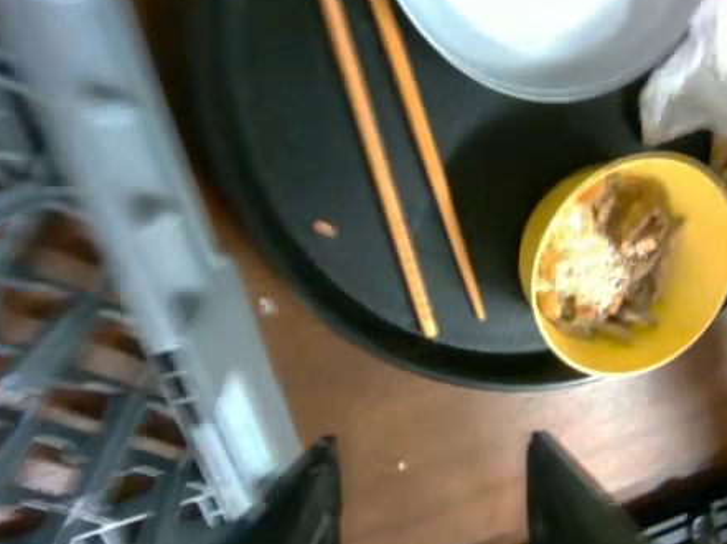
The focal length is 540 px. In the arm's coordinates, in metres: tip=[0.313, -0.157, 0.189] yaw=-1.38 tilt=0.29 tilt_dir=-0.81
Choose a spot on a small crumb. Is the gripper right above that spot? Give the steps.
Small crumb: pixel (322, 225)
Going straight down, the gripper lands at: (345, 226)
Error right in the image ≈ -0.012 m
Error up in the image ≈ 0.001 m
Image right, in the arm's axes = (cos(yaw), sin(yaw)) = (cos(-1.38), sin(-1.38)) = (0.190, -0.982)
Image up, in the arm's axes = (-sin(yaw), cos(yaw)) = (0.982, 0.190)
Move = error right · image right + error up · image up = -0.012 · (0.190, -0.982) + 0.001 · (0.982, 0.190) = (-0.001, 0.012) m
Target = tip + move = (0.313, -0.157) + (-0.001, 0.012) = (0.312, -0.145) m
Distance to move = √((-0.001)² + 0.012²) = 0.012 m
Lined up (within 0.02 m)? 0.012 < 0.02, so yes
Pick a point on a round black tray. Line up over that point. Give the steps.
Round black tray: pixel (281, 140)
Going straight down, the gripper lands at: (345, 226)
Error right in the image ≈ -0.029 m
Error up in the image ≈ 0.044 m
Image right, in the arm's axes = (cos(yaw), sin(yaw)) = (cos(-1.38), sin(-1.38)) = (0.190, -0.982)
Image up, in the arm's axes = (-sin(yaw), cos(yaw)) = (0.982, 0.190)
Move = error right · image right + error up · image up = -0.029 · (0.190, -0.982) + 0.044 · (0.982, 0.190) = (0.038, 0.037) m
Target = tip + move = (0.313, -0.157) + (0.038, 0.037) = (0.351, -0.120) m
Distance to move = √(0.038² + 0.037²) = 0.053 m
Already lined up (within 0.02 m)? 0.053 ≥ 0.02, so no
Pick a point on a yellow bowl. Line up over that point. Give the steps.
Yellow bowl: pixel (703, 272)
Going straight down, the gripper lands at: (345, 226)
Error right in the image ≈ 0.196 m
Error up in the image ≈ -0.027 m
Image right, in the arm's axes = (cos(yaw), sin(yaw)) = (cos(-1.38), sin(-1.38)) = (0.190, -0.982)
Image up, in the arm's axes = (-sin(yaw), cos(yaw)) = (0.982, 0.190)
Move = error right · image right + error up · image up = 0.196 · (0.190, -0.982) + (-0.027) · (0.982, 0.190) = (0.011, -0.198) m
Target = tip + move = (0.313, -0.157) + (0.011, -0.198) = (0.324, -0.355) m
Distance to move = √(0.011² + (-0.198)²) = 0.198 m
Already lined up (within 0.02 m)? 0.198 ≥ 0.02, so no
